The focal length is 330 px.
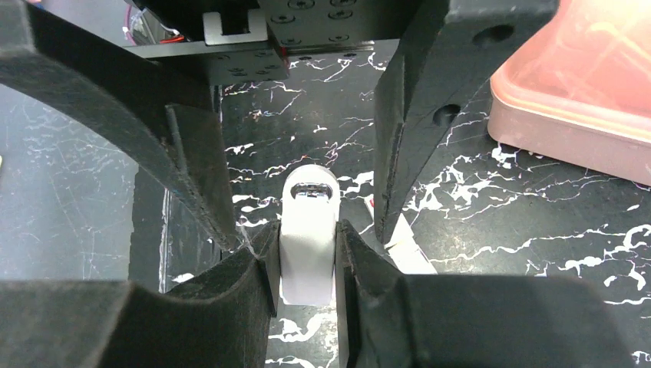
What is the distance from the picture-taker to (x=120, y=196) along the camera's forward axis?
448mm

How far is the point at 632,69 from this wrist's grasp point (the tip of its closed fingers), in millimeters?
195

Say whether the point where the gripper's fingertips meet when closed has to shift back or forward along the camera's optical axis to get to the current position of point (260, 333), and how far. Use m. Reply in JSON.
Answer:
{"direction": "back", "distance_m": 0.059}

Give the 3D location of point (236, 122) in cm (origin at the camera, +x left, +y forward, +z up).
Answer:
(11.5, 42.8, 8.4)

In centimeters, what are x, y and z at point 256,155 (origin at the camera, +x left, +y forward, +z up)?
(8.6, 40.9, 3.9)

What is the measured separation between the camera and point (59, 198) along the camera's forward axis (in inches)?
18.89

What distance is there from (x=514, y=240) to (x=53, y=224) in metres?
0.590

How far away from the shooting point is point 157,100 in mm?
103

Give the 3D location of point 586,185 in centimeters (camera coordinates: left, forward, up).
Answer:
(-24.3, 30.7, 0.1)

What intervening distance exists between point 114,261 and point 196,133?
0.391 metres

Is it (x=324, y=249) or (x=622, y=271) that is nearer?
(x=324, y=249)

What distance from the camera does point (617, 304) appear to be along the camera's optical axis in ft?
0.919

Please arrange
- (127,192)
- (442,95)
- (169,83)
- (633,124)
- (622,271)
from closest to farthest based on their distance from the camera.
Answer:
(442,95), (169,83), (633,124), (622,271), (127,192)

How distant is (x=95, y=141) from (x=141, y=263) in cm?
21.0

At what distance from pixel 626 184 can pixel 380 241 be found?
0.937 feet

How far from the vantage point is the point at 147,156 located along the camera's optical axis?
0.358ft

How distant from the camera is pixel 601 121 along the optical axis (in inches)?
8.44

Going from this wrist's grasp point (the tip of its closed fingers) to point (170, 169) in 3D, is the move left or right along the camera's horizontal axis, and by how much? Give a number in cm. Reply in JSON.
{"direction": "left", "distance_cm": 4.6}

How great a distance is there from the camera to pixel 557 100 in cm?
21.9

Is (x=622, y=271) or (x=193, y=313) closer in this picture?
(x=193, y=313)

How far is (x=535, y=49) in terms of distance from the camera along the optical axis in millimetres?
202

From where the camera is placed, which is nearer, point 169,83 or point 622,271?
point 169,83

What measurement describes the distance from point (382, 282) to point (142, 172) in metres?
0.456

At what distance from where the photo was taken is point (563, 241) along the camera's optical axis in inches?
11.87

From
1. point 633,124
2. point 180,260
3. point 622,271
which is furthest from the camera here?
point 180,260

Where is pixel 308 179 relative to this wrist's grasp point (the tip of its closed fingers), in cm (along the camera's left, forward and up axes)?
(0.1, 1.5, 2.1)

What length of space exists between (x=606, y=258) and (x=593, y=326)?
34.5 cm
